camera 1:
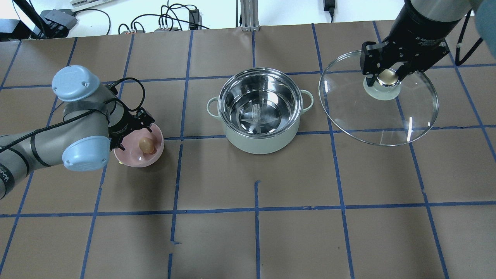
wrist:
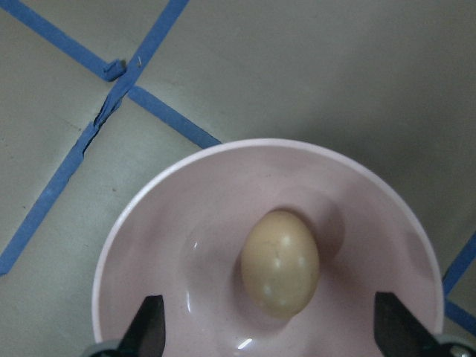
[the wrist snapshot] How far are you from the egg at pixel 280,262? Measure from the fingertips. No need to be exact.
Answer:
2 cm
